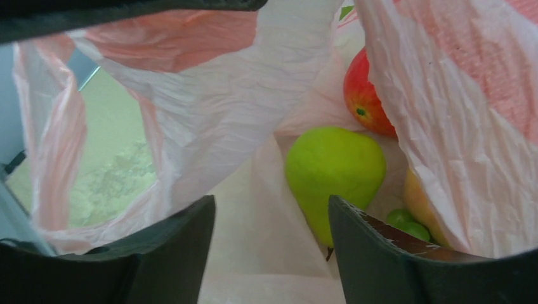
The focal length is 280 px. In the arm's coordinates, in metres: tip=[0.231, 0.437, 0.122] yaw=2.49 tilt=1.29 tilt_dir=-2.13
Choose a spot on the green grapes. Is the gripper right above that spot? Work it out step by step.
Green grapes: at (406, 221)
Going straight down, the gripper lands at: (270, 204)
Offset right in the picture ≈ 0.077 m
Offset up in the picture ≈ 0.003 m
Picture right, in the arm's axes = (cos(yaw), sin(yaw)) = (cos(2.49), sin(2.49)) = (-0.795, 0.606)
Picture up, in the arm's axes = (-sin(yaw), cos(yaw)) = (-0.606, -0.795)
Move = offset right · picture right + offset up · picture up = 0.077 · (-0.795, 0.606) + 0.003 · (-0.606, -0.795) = (-0.063, 0.044) m
New position = tip + move = (0.231, 0.437) + (-0.063, 0.044) = (0.168, 0.481) m
Distance to move = √((-0.063)² + 0.044²) = 0.077 m
Lined up (within 0.02 m)? 0.077 ≥ 0.02, so no
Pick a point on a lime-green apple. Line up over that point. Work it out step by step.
Lime-green apple: at (333, 166)
Going straight down, the gripper lands at: (270, 204)
Offset right in the picture ≈ 0.030 m
Offset up in the picture ≈ 0.042 m
Picture right, in the arm's axes = (cos(yaw), sin(yaw)) = (cos(2.49), sin(2.49)) = (-0.795, 0.606)
Picture up, in the arm's axes = (-sin(yaw), cos(yaw)) = (-0.606, -0.795)
Move = offset right · picture right + offset up · picture up = 0.030 · (-0.795, 0.606) + 0.042 · (-0.606, -0.795) = (-0.049, -0.015) m
New position = tip + move = (0.231, 0.437) + (-0.049, -0.015) = (0.182, 0.422) m
Distance to move = √((-0.049)² + (-0.015)²) = 0.051 m
Lined up before the move (within 0.02 m)? 0.051 ≥ 0.02, so no
